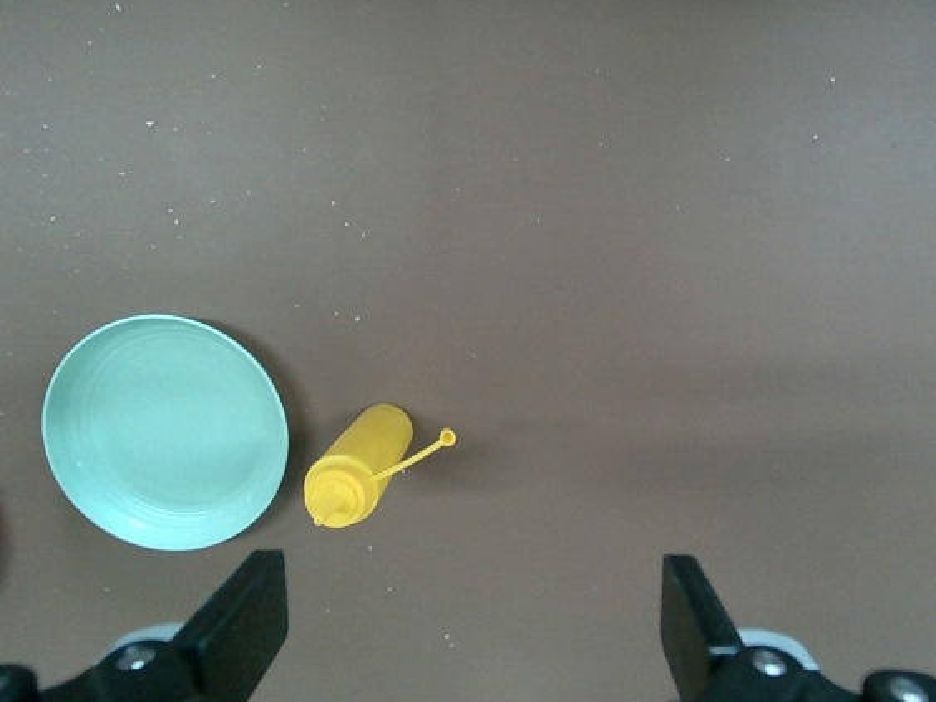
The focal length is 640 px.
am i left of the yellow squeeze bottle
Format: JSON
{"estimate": false}

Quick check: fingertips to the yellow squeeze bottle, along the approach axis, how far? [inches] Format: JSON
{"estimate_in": 9.1}

